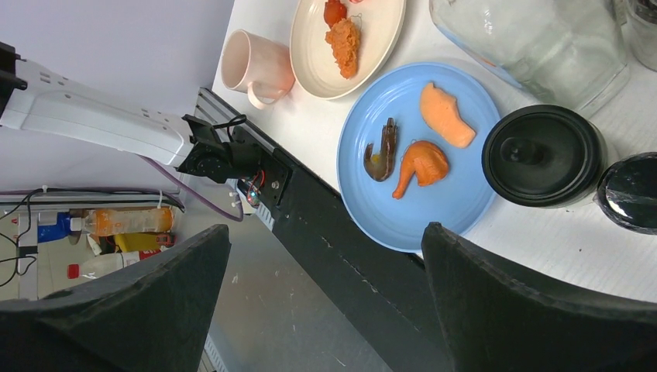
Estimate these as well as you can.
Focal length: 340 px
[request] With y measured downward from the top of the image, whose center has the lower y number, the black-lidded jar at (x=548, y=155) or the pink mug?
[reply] the pink mug
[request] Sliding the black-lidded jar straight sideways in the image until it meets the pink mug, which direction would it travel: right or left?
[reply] left
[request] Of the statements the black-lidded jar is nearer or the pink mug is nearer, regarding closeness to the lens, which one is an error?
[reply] the pink mug is nearer
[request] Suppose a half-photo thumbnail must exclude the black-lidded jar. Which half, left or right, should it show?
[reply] left
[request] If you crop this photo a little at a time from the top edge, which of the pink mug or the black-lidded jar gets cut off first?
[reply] the pink mug
